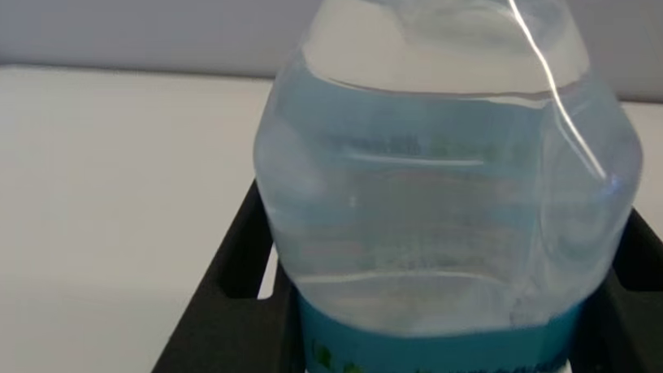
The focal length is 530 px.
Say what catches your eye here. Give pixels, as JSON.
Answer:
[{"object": "bottle", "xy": [444, 181]}]

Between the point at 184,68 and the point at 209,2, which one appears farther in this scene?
the point at 184,68

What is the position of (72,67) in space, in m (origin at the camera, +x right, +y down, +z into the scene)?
(-0.153, -0.071, 0.325)

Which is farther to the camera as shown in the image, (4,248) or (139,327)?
(4,248)

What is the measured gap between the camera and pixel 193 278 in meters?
0.233

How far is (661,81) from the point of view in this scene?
261 millimetres

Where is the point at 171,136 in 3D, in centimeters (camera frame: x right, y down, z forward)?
(-8.3, -2.7, 28.5)

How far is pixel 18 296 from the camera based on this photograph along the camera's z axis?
23.4cm

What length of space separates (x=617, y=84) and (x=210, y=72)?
22.9cm

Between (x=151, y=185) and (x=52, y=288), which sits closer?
(x=52, y=288)

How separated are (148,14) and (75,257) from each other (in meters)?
0.127

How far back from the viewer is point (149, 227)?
0.250 metres

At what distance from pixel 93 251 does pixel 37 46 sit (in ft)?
0.460

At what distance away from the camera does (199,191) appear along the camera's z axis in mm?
261

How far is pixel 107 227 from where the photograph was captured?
0.252 m

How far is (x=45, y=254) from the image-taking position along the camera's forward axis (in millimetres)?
246

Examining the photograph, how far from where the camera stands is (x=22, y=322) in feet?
0.744
